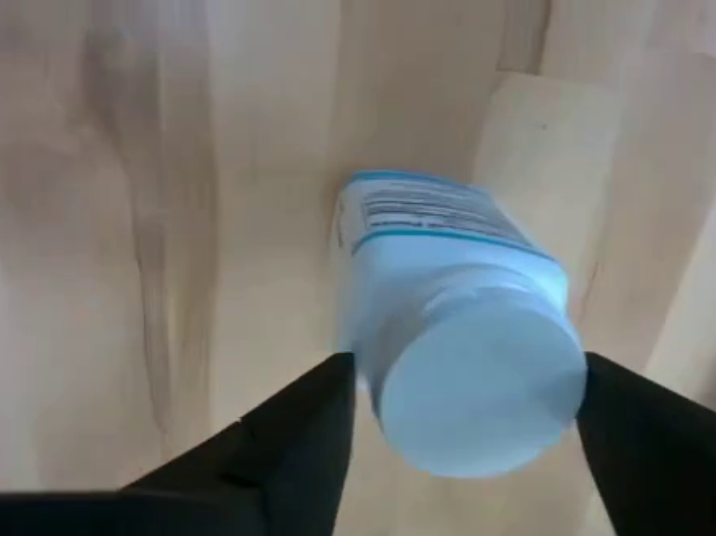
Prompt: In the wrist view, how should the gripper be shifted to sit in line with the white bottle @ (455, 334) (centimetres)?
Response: 0.6 centimeters to the left, 1.8 centimeters up

